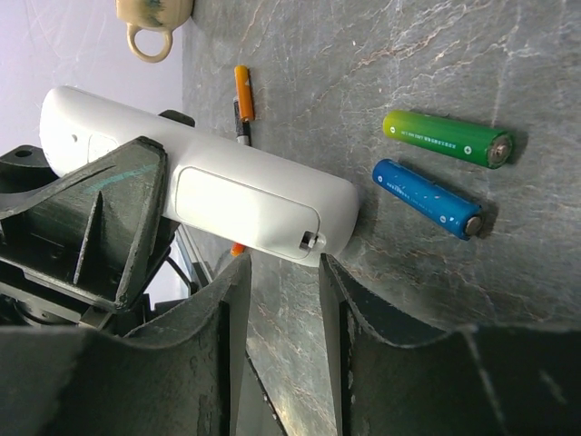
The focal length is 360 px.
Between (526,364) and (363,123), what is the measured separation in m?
0.130

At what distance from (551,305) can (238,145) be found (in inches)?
4.67

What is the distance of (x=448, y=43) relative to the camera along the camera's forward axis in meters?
0.109

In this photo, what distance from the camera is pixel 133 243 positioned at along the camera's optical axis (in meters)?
0.152

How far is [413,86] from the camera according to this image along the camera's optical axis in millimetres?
123

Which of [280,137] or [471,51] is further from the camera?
[280,137]

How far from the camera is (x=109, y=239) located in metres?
0.160

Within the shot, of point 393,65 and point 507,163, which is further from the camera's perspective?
point 393,65

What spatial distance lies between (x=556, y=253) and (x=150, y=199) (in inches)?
5.31

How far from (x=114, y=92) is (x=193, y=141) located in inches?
20.49

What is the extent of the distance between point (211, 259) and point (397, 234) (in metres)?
0.334

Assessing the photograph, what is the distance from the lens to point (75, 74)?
0.550 metres

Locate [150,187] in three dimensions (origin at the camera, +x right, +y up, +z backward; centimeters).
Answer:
(-5.5, 1.2, -14.0)

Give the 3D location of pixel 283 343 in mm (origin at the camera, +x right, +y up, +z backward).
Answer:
(-4, -87, -245)

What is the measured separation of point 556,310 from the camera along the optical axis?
0.282 feet

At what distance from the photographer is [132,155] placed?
0.439 ft

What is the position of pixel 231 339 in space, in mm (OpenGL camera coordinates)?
(-16, -34, -100)

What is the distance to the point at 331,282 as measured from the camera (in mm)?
113

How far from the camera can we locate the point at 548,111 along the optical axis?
0.278 feet

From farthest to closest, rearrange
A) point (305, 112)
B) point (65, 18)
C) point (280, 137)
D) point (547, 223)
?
point (65, 18) > point (280, 137) > point (305, 112) > point (547, 223)

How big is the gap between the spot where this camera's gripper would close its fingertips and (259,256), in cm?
13.3

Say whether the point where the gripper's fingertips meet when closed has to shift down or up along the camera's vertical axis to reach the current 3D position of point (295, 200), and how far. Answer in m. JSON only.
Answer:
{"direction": "up", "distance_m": 0.025}

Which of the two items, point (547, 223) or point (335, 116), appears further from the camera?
point (335, 116)

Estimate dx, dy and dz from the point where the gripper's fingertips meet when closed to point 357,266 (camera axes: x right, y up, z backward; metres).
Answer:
(0.033, -0.004, -0.012)

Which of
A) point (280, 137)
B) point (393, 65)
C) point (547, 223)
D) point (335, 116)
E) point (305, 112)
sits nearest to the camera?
point (547, 223)

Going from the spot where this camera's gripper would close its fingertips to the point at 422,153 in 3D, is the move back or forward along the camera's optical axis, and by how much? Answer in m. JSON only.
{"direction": "back", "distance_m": 0.028}
